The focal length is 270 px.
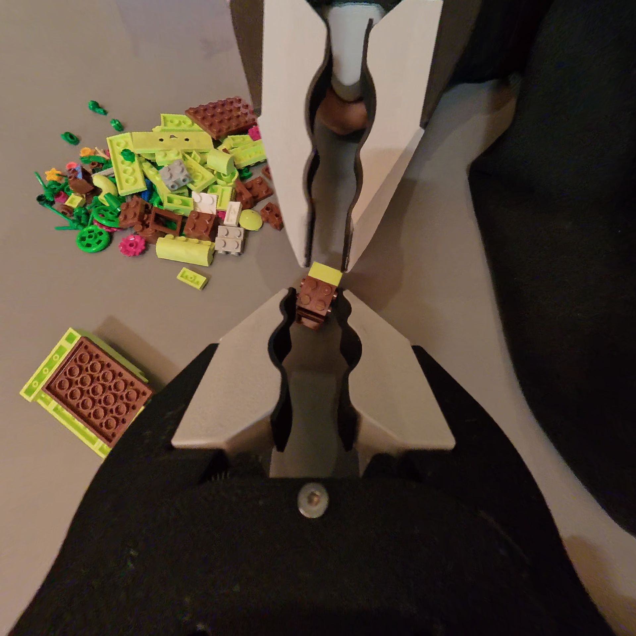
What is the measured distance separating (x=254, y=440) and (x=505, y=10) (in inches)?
12.17

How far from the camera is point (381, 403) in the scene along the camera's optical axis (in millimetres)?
74

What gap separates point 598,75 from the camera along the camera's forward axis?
0.137 m

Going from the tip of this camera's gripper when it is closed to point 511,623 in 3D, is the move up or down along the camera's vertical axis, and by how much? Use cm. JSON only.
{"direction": "down", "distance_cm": 5.7}

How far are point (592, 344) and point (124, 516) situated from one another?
0.609ft

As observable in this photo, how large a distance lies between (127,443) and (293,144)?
11.7 cm

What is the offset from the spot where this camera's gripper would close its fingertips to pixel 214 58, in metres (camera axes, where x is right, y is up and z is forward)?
(-0.087, 0.204, 0.072)

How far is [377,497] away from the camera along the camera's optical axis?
51 millimetres

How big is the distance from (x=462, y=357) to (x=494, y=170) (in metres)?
0.125

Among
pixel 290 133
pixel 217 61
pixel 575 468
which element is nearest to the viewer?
pixel 290 133

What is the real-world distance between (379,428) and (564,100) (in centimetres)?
20.6

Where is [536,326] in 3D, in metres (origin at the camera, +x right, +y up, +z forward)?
(0.120, -0.004, 0.147)

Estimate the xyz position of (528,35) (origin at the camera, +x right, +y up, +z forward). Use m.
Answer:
(0.159, 0.213, 0.202)

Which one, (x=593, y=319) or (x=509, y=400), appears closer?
(x=593, y=319)

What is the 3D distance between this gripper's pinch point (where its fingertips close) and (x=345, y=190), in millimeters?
89

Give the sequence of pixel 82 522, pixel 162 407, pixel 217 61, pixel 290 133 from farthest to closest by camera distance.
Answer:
pixel 217 61
pixel 290 133
pixel 162 407
pixel 82 522

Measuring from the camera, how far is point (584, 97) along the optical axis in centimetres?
14.1

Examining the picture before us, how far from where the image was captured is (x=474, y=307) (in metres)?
0.170

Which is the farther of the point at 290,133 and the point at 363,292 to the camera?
the point at 363,292

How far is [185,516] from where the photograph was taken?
4.8 centimetres

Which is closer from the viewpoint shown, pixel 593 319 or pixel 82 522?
pixel 82 522

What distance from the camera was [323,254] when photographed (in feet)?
0.578

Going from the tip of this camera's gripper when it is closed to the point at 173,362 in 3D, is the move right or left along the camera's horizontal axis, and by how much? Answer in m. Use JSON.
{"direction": "left", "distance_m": 0.082}

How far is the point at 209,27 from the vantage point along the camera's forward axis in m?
0.236

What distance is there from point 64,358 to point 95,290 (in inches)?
1.80

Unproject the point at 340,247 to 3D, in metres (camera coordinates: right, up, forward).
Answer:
(0.015, 0.047, 0.178)

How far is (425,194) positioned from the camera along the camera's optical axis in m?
0.195
